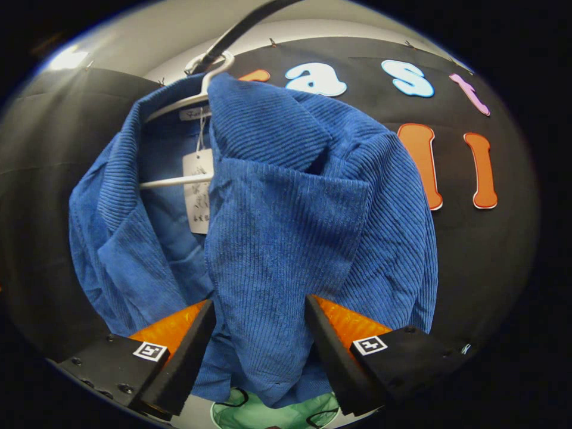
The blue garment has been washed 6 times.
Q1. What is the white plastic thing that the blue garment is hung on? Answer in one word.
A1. Hanger

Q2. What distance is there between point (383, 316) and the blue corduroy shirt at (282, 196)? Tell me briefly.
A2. Around 14.8 centimeters, point to point.

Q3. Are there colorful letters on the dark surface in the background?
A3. Yes, there are.

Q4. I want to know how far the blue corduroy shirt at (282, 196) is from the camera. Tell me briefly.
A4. Looks like 12.2 centimeters.

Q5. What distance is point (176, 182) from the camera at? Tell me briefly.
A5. Around 15.3 centimeters.

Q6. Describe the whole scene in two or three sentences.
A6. A blue ribbed garment hangs on a white hanger, with a pale tag dangling inside it. Two dark gripper fingers with orange parts and black-and-white square markers reach in from the bottom. Behind the garment is a dark surface decorated with colorful letters, and something green is visible at the bottom.

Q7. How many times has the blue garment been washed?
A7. 6 times

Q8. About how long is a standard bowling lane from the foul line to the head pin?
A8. About 18 meters (60 feet)

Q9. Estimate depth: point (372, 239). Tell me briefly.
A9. 14.7 centimeters, roughly.

